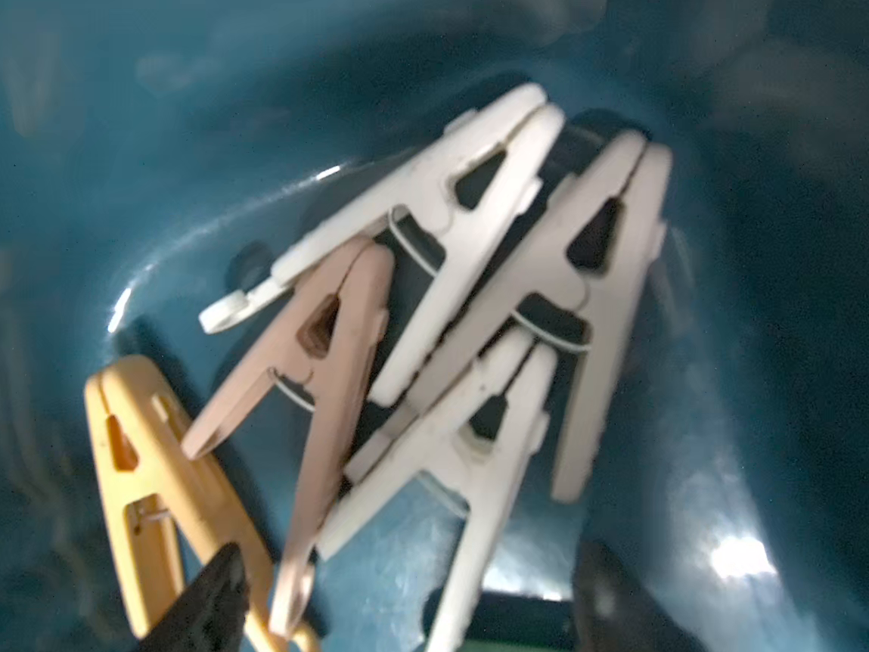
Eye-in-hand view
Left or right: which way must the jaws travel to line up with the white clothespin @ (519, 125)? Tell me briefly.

Right, judging by the image.

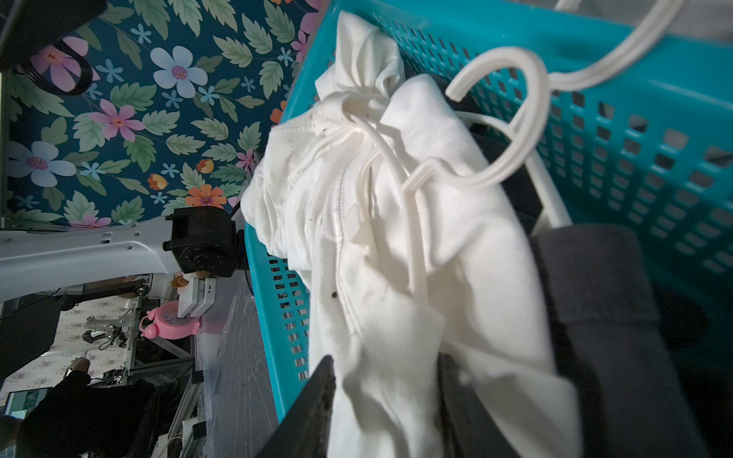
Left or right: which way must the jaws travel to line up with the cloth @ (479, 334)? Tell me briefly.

Right, judging by the image.

